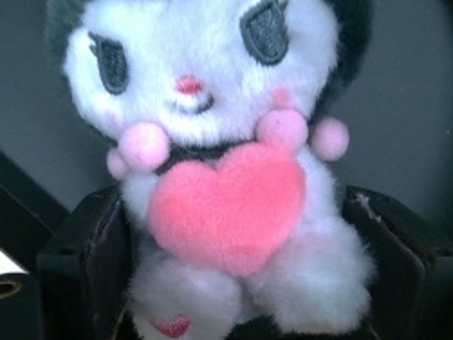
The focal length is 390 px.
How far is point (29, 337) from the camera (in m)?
0.054
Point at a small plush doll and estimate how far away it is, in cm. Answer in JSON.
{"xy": [208, 67], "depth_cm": 7.9}
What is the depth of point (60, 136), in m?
0.122
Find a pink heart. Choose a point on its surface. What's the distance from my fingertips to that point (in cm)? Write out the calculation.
Where the fingertips would meet: at (232, 223), depth ≈ 11.2 cm
Pink heart: at (224, 205), depth ≈ 6.7 cm
Forward = object depth - fingertip depth = 6.7 - 11.2 = -4.5 cm
Right of the fingertips ≈ -0.5 cm
Down from the fingertips ≈ -0.6 cm
Distance = √(forward² + right² + down²) = √((-4.5)² + (-0.5)² + (-0.6)²) = 4.6 cm
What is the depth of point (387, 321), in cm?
7.7
